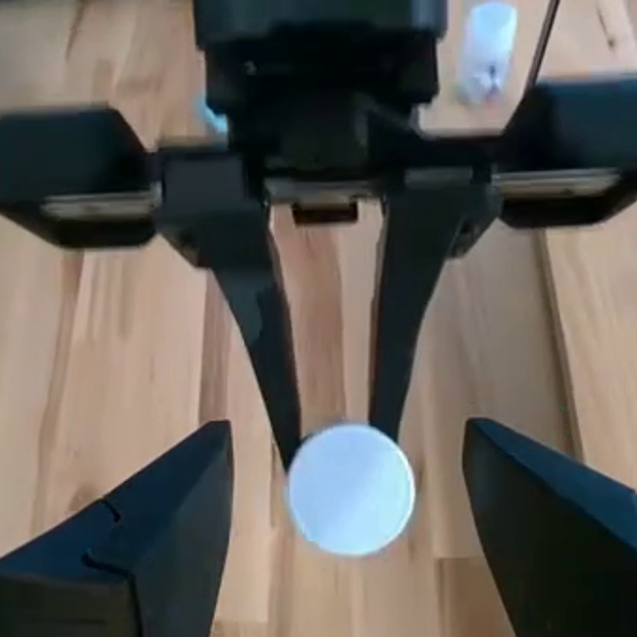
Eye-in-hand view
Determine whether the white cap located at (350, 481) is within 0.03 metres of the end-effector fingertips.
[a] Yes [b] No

a

